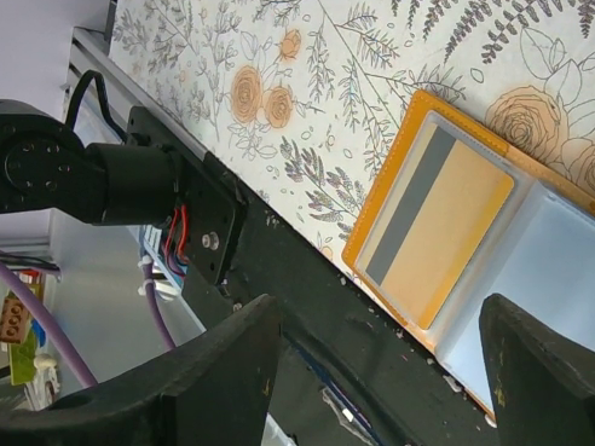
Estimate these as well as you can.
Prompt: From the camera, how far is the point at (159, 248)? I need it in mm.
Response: 487

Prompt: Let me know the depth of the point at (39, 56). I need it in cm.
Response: 65

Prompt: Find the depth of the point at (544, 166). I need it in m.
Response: 0.20

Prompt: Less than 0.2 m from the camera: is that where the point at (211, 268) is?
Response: No.

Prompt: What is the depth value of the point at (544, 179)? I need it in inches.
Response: 8

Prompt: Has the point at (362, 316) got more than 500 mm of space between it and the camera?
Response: No.

